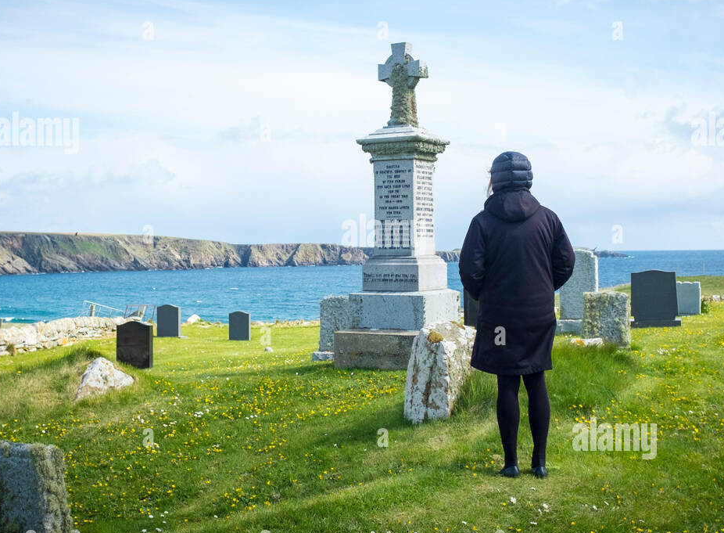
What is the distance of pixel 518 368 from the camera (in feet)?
20.3

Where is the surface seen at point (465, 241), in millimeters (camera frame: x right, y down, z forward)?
(919, -222, 6395)

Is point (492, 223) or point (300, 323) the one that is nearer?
point (492, 223)

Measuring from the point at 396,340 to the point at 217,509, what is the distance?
608 centimetres

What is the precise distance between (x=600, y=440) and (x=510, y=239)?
3068mm

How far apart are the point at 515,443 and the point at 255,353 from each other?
1461cm

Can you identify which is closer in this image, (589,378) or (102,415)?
(589,378)

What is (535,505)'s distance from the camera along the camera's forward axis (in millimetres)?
6135

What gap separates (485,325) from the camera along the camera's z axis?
21.0 ft

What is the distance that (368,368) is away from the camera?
13.5 metres

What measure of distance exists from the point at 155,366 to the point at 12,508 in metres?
11.7

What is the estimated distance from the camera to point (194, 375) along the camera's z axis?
50.0ft

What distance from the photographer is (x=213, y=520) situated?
713cm

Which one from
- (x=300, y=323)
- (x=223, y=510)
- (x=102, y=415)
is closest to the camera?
(x=223, y=510)

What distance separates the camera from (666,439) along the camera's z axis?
8242 mm

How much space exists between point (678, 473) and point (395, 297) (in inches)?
286

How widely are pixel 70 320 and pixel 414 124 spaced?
87.5 ft

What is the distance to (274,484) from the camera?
820 centimetres

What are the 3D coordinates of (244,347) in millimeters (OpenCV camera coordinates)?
(-3694, 2559, 22918)

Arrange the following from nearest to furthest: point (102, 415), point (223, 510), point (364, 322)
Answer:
point (223, 510), point (102, 415), point (364, 322)

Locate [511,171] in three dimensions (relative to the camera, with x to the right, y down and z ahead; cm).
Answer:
(136, -86, 653)

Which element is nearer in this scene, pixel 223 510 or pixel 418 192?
pixel 223 510
